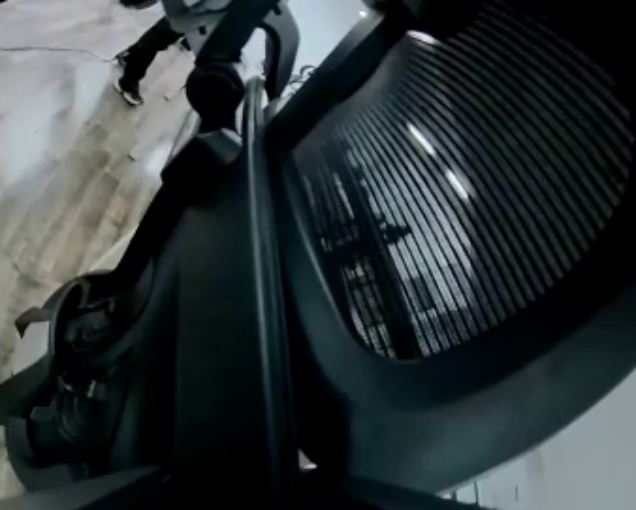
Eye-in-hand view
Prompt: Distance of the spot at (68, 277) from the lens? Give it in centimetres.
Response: About 82.4 centimetres

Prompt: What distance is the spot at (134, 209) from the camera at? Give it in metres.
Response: About 1.326 metres

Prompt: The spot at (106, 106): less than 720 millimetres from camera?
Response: No

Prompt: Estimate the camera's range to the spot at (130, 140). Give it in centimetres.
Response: About 153.3 centimetres

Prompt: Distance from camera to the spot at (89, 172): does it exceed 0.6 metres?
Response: Yes

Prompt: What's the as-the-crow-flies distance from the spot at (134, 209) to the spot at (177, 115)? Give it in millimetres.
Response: About 1345 millimetres

